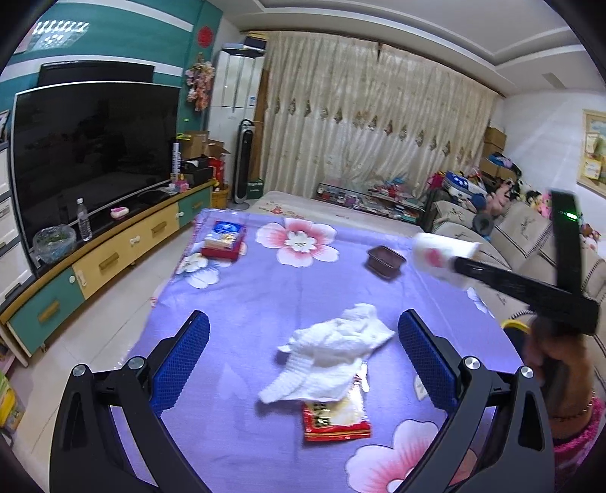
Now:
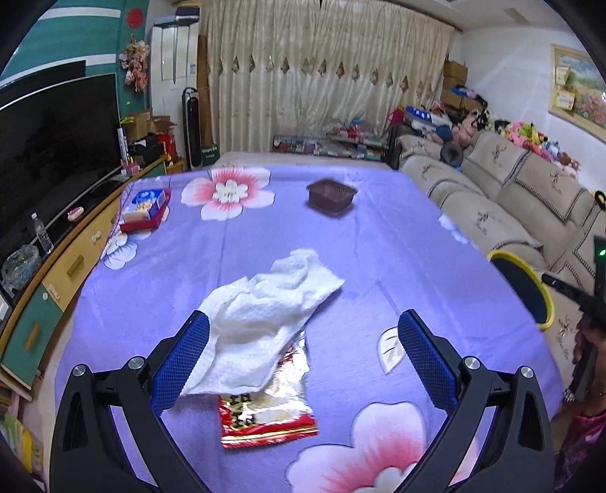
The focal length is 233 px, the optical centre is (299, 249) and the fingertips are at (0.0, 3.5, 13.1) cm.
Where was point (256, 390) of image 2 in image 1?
[335, 400]
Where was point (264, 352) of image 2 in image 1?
[344, 374]
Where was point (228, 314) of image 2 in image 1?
[326, 344]
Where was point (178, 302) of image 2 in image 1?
[265, 329]
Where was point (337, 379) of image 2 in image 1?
[385, 400]
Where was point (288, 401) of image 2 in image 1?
[354, 411]
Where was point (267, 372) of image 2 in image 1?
[344, 388]
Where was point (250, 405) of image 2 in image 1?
[326, 412]
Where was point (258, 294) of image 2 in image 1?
[343, 332]
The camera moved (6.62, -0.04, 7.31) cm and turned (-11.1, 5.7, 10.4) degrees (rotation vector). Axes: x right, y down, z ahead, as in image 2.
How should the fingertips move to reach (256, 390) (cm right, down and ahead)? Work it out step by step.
In image 1: (335, 400)
Lens distortion: too large to triangulate
Depth by eye: about 14.0 cm
Right of the camera: about -3.1 cm
Down from the camera: about 9.9 cm
Offset = (right, down, depth) - fingertips = (-3.1, 9.9, 14.0) - (0.0, 3.5, 13.1) = (-3.1, 6.4, 0.9) cm
Between the fingers? no
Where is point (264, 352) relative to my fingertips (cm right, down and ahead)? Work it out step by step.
In image 1: (344, 374)
Lens distortion: too large to triangulate
Depth by eye: about 15.4 cm
Right of the camera: about -2.6 cm
Down from the camera: about 7.4 cm
Offset = (right, down, depth) - fingertips = (-2.6, 7.4, 15.4) - (0.0, 3.5, 13.1) = (-2.6, 3.9, 2.3) cm
Between the fingers? no
